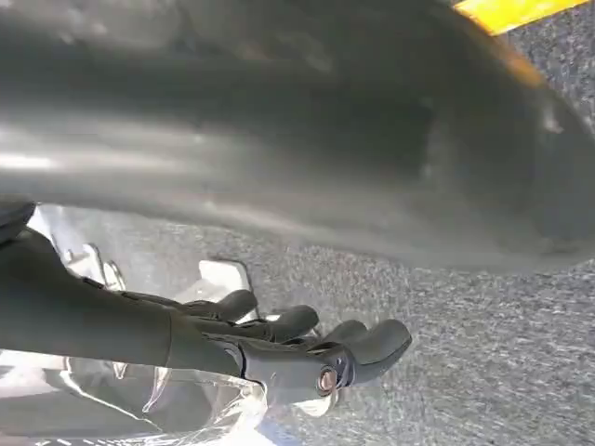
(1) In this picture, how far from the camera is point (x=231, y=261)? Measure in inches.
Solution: 56.2in
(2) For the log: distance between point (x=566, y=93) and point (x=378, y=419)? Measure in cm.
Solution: 90.7cm
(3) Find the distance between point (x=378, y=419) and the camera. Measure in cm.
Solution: 108.8cm
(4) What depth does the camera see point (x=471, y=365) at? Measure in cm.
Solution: 81.6cm
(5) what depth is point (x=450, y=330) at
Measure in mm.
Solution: 832mm
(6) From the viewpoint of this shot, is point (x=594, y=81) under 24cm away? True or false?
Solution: false
